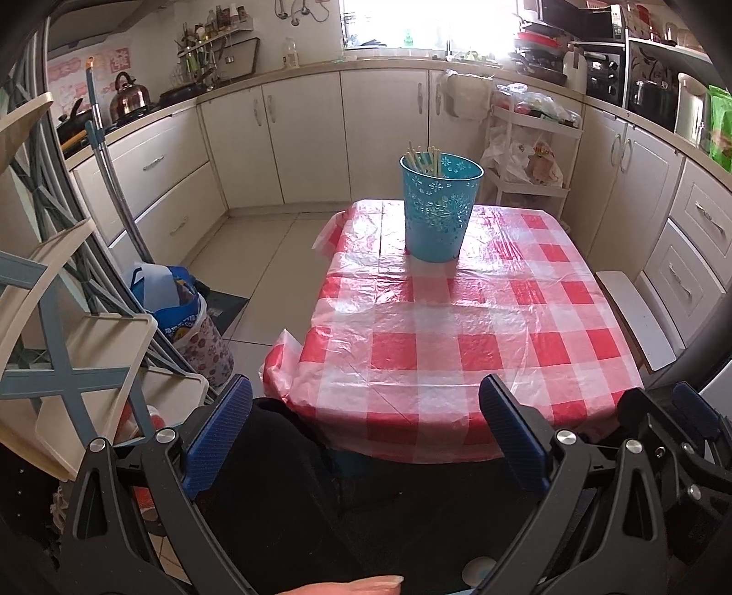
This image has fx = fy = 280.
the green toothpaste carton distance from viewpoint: no green toothpaste carton in view
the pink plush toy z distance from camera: not in this picture
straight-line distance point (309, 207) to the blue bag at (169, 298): 97.8 centimetres
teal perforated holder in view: yes
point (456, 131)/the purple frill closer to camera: purple frill not visible
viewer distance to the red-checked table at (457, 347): 34.6 centimetres
